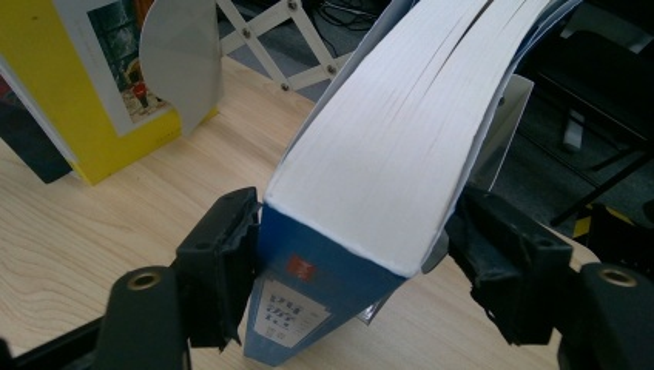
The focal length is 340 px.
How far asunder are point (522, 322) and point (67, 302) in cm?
30.7

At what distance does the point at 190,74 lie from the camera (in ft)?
1.009

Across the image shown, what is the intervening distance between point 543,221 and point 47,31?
4.726ft

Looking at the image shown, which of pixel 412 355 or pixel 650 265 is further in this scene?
pixel 650 265

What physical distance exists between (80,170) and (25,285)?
0.320 feet

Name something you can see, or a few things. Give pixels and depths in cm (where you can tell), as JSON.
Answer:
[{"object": "yellow book", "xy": [101, 99], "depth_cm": 25.8}, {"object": "blue book", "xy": [309, 270]}]

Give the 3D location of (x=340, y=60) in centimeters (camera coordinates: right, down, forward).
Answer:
(1.2, -10.8, 29.2)

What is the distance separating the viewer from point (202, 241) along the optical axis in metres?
0.070

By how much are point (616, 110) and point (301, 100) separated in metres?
1.017

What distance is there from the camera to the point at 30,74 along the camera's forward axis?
206 mm

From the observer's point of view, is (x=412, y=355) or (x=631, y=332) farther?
(x=412, y=355)

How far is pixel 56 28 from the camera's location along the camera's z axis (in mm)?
202

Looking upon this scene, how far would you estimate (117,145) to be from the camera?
0.302 meters

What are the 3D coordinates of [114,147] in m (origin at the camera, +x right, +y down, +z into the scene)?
(-0.190, -0.034, 0.300)

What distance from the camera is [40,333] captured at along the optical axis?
0.788ft

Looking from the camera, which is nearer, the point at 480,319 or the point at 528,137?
the point at 480,319

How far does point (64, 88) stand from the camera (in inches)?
9.02

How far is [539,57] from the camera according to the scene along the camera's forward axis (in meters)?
1.047
